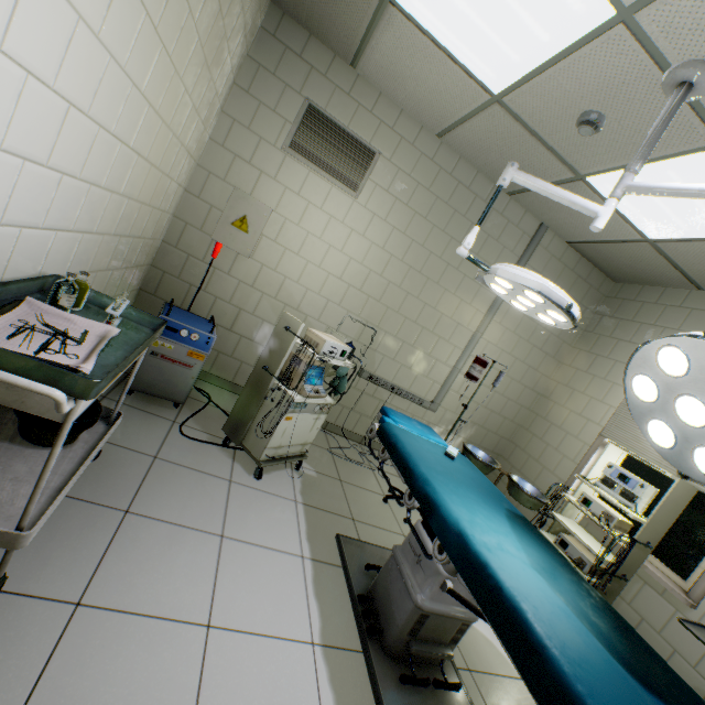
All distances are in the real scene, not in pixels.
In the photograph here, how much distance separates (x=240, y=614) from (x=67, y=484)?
0.94 metres

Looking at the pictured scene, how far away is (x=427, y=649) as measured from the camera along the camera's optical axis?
1740mm

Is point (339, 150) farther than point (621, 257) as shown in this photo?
No

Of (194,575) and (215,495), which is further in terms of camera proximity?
(215,495)

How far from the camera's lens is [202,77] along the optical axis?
2.34 m

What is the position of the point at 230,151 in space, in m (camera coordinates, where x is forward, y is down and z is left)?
(3.17, -1.81, 1.09)

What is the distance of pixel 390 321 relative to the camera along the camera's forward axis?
156 inches

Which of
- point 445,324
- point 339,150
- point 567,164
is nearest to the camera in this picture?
point 567,164

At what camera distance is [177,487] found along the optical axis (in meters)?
2.12

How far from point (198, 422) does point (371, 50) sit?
3.32 meters

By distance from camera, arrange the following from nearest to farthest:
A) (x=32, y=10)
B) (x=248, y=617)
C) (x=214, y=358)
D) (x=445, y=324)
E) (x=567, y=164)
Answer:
(x=32, y=10), (x=248, y=617), (x=567, y=164), (x=214, y=358), (x=445, y=324)

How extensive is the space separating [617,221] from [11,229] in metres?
4.27

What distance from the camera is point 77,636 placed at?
1237 millimetres

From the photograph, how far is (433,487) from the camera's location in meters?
1.72

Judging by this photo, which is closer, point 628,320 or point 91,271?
point 91,271

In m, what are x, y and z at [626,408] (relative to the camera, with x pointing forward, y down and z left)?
(3.73, 0.59, -2.90)

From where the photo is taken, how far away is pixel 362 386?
13.5 ft

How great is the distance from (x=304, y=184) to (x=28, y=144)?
2449 mm

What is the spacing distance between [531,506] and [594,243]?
2872 millimetres

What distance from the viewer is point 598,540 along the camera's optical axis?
11.4 feet

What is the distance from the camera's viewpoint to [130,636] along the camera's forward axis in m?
1.32

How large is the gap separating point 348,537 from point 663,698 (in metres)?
1.71

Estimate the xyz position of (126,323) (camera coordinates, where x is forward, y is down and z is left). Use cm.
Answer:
(179, -15, 115)
